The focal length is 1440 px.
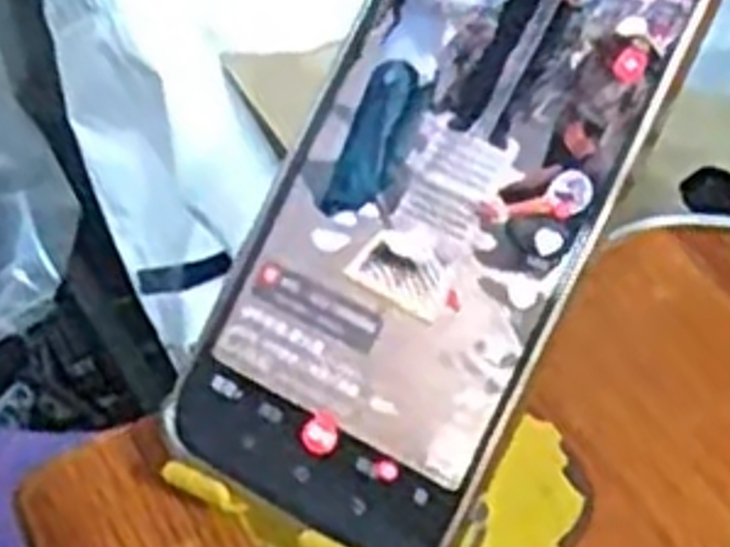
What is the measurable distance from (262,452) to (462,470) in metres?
0.05

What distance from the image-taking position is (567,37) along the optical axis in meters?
0.34

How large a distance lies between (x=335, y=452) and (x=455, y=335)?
40mm

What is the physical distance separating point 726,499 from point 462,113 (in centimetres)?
14.1

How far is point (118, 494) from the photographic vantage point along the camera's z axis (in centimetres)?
41.6

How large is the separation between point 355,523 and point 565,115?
4.18 inches

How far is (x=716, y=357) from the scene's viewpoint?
44.1cm

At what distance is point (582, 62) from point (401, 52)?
0.05 meters

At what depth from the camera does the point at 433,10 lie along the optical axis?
1.152ft

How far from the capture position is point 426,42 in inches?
13.81

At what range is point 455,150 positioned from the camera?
34.3 cm

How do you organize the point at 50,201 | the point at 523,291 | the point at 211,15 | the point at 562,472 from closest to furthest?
the point at 523,291 → the point at 562,472 → the point at 211,15 → the point at 50,201

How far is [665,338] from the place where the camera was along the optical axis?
0.45 m

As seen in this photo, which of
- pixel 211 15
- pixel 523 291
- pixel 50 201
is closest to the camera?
pixel 523 291

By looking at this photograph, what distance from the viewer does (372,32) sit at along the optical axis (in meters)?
0.36

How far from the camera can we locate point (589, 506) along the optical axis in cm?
40.4

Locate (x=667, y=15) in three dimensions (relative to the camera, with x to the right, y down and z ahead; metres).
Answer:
(0.070, -0.059, 0.328)

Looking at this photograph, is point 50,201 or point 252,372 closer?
point 252,372

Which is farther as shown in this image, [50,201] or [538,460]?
[50,201]

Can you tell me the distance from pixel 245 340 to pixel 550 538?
0.346ft

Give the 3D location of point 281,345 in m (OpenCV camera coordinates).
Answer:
(-0.020, 0.017, 0.352)

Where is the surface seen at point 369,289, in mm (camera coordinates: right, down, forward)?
(1, 4, 347)

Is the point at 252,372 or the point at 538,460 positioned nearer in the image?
the point at 252,372
